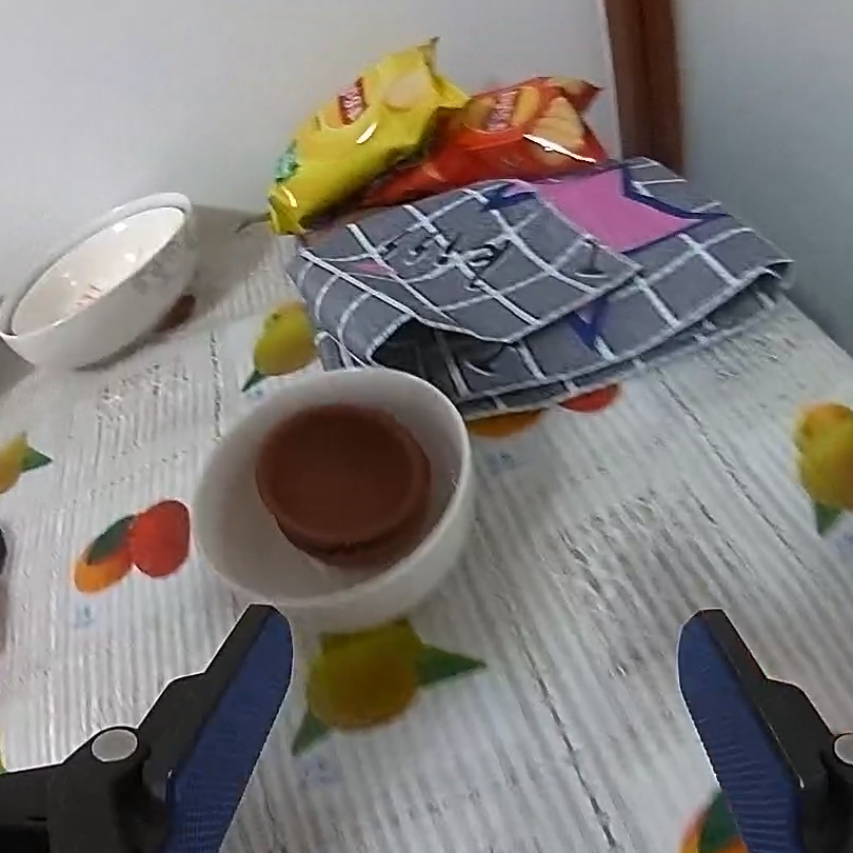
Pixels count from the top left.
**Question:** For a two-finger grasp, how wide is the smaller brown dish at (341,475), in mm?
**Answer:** 73 mm

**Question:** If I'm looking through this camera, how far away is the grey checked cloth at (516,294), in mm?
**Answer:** 360 mm

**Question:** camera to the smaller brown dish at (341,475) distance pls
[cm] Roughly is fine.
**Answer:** 27 cm

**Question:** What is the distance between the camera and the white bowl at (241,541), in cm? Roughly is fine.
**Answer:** 26 cm

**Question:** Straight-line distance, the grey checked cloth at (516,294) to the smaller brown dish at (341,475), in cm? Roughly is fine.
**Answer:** 16 cm

